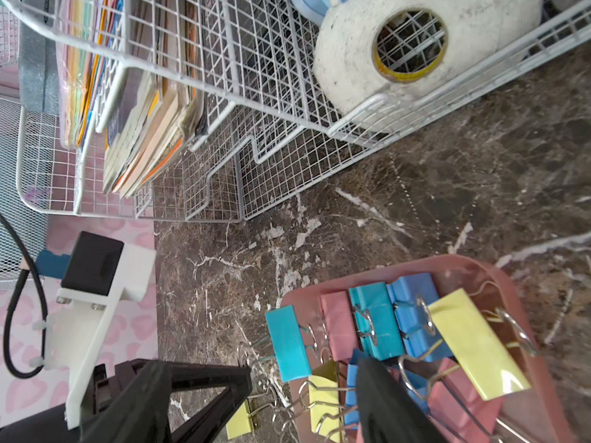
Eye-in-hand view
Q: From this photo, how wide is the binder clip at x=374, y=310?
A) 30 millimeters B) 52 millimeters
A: A
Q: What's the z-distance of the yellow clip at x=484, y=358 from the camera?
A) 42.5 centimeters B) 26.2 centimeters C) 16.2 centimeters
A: C
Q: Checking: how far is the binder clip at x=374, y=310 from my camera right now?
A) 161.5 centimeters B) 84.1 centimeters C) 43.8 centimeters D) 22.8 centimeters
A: D
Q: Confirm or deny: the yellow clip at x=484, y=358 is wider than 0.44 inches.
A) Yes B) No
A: A
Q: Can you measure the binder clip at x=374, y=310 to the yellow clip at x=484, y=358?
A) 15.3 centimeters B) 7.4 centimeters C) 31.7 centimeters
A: B
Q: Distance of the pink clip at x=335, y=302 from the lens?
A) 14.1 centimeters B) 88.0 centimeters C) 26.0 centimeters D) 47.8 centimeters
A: C
